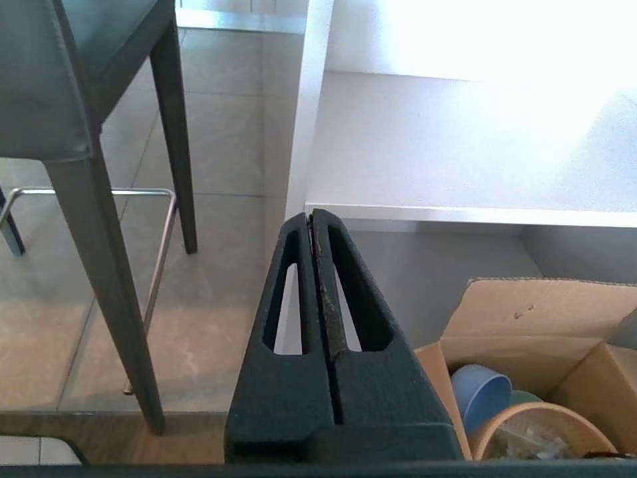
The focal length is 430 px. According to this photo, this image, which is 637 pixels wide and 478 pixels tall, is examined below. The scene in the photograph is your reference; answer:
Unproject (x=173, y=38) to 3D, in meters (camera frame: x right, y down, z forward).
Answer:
(-0.224, -0.309, 0.642)

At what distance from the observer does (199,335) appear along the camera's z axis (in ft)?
2.665

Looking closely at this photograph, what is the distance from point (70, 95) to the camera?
0.296 meters

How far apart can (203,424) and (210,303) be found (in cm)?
24.9

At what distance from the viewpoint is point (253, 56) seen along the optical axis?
1784mm

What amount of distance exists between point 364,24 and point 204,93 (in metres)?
1.021

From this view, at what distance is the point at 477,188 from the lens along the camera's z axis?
0.480m

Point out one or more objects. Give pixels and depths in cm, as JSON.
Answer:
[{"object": "cardboard box", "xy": [555, 338], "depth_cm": 64.3}]

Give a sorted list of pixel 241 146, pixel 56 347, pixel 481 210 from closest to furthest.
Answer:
pixel 481 210 < pixel 56 347 < pixel 241 146

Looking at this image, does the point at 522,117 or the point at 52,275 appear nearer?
the point at 522,117

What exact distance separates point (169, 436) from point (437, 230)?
2.136ft

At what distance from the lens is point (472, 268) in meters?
0.866

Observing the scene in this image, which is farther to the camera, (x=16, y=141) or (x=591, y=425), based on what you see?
(x=591, y=425)

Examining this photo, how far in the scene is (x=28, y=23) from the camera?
255 mm

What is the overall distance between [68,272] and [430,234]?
78.1cm

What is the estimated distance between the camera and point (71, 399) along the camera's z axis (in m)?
0.688

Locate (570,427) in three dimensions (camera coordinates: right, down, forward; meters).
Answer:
(0.341, 0.256, 0.608)

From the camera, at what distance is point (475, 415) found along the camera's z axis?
2.051ft
